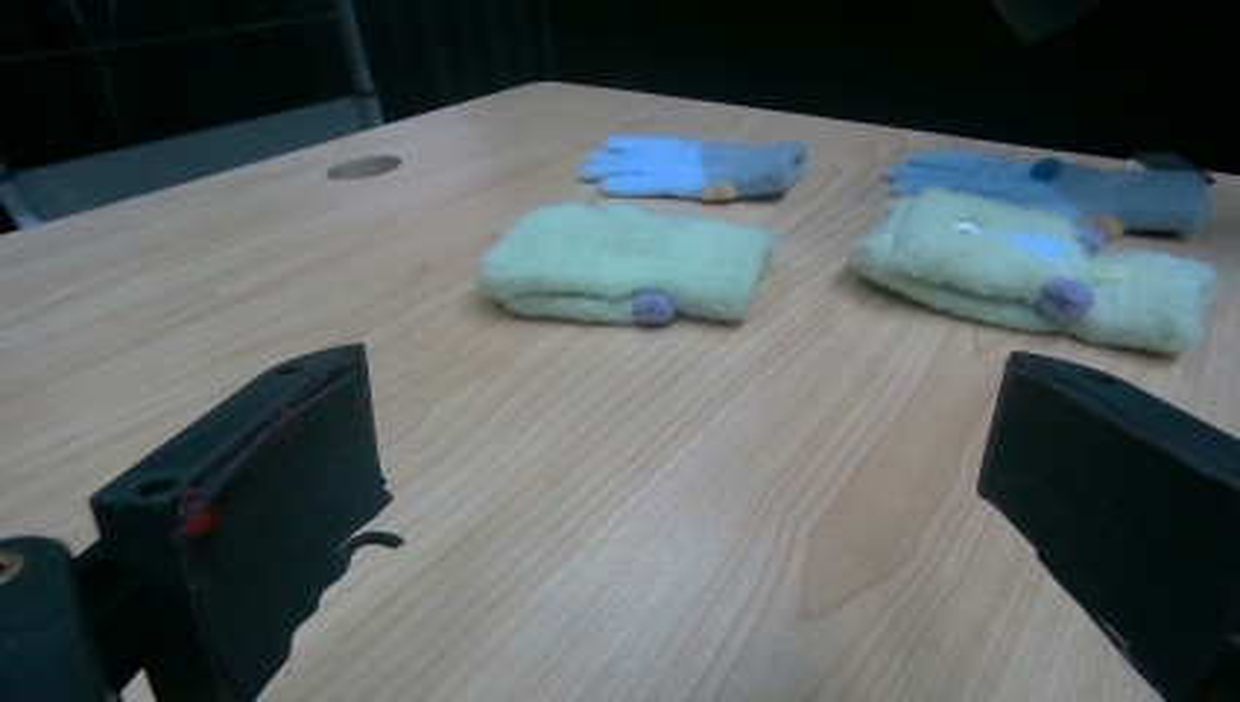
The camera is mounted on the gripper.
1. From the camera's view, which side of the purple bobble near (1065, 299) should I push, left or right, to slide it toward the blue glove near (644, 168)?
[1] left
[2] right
2
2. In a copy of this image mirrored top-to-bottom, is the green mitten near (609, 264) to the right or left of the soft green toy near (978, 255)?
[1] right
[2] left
2
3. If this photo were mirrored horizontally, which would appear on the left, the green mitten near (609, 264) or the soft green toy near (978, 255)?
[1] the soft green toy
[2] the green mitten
1
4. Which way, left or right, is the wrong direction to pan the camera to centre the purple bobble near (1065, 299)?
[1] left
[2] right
1
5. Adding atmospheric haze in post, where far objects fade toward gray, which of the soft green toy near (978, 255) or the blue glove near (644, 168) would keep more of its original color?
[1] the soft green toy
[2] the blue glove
1
